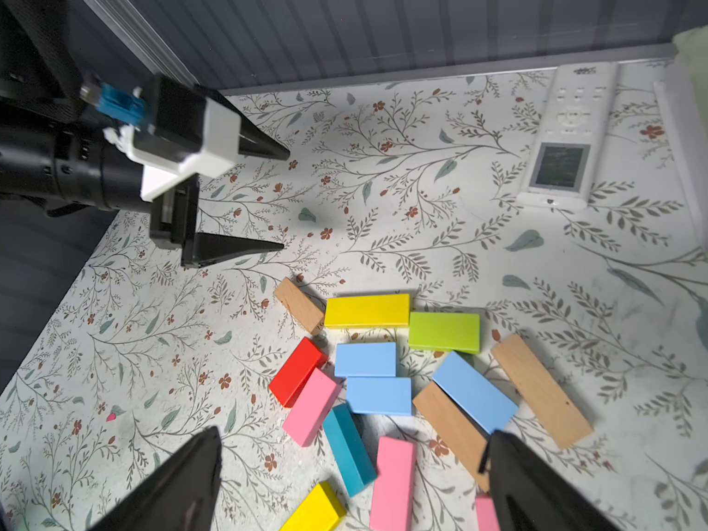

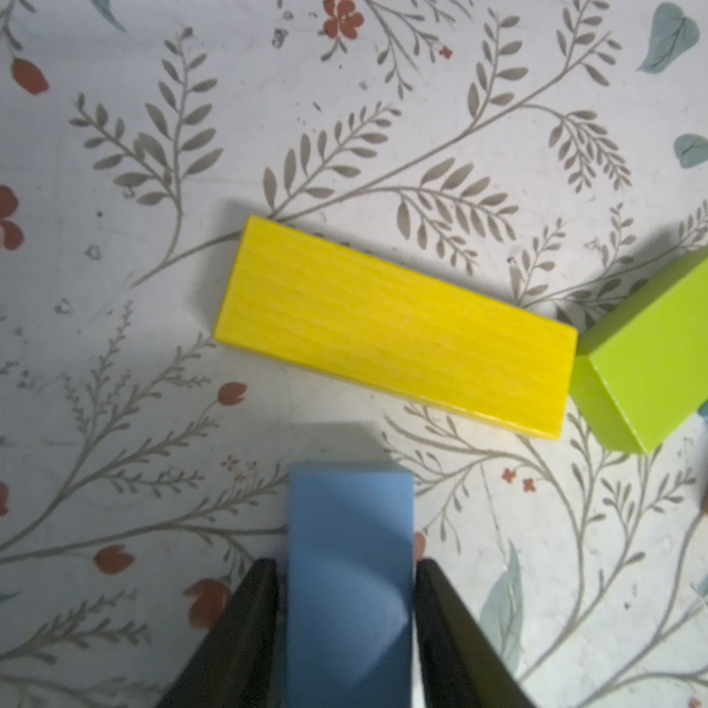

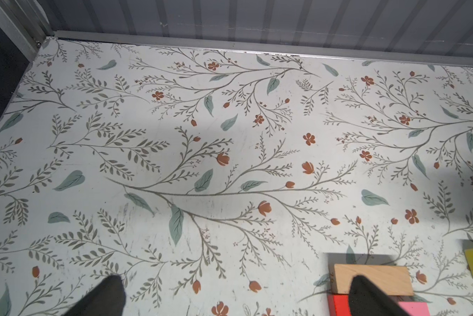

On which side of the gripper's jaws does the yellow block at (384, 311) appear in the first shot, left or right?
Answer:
right
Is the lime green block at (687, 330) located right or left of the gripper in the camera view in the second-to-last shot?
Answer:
right
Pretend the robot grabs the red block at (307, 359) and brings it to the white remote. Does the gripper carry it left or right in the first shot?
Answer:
right
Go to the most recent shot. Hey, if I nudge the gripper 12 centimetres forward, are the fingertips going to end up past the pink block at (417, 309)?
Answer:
yes
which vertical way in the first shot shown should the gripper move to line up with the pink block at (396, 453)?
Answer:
down
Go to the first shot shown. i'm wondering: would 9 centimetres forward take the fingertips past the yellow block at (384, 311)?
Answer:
no
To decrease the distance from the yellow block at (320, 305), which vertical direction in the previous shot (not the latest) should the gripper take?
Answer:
up
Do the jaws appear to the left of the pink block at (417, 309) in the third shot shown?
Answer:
yes
